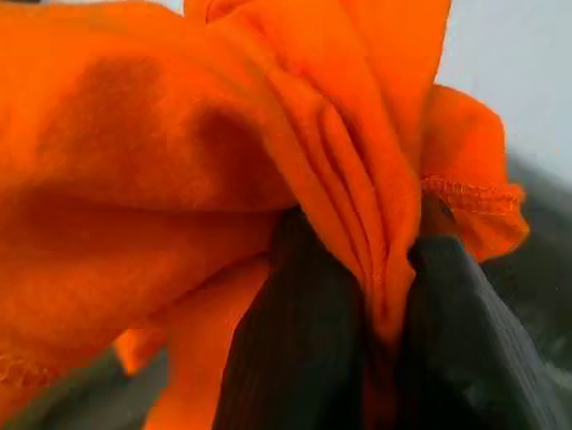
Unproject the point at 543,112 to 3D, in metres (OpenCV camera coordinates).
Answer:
(0.231, -0.092, 0.423)

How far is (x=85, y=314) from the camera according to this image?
0.269 feet

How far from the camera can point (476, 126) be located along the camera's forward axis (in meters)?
0.101

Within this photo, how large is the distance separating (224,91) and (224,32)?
0.022 meters

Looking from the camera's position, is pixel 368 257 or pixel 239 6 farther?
pixel 239 6

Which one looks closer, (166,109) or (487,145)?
(166,109)

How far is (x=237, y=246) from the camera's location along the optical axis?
0.084 meters

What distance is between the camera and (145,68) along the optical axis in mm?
66

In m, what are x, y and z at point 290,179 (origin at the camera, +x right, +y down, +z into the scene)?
(0.001, -0.005, 0.065)

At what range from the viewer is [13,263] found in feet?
0.256

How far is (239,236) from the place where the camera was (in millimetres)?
83

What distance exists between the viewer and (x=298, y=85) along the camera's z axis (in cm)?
7.0

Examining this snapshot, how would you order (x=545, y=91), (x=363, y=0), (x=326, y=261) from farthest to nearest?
1. (x=545, y=91)
2. (x=363, y=0)
3. (x=326, y=261)

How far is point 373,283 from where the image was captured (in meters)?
0.065

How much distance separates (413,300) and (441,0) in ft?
0.197

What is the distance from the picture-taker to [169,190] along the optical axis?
0.239ft

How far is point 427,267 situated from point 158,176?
0.039m

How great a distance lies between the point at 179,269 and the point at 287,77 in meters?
0.036

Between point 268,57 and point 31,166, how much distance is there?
0.037 metres

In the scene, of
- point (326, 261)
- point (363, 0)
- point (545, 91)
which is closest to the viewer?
point (326, 261)

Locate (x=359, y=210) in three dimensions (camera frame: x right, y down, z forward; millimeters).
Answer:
(10, -1, 66)
